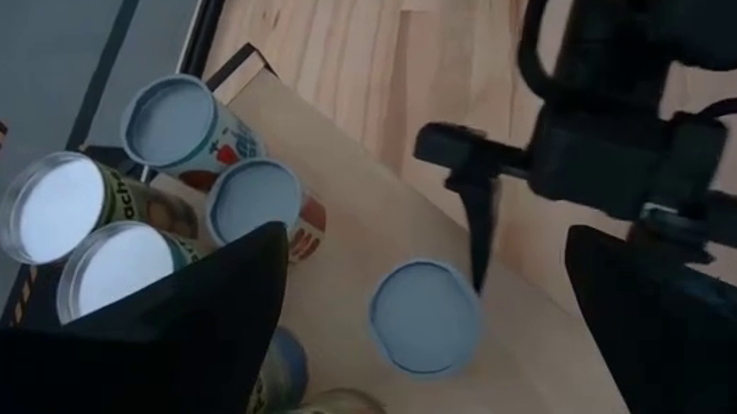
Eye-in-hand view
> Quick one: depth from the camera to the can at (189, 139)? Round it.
28cm
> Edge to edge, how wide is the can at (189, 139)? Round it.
7cm
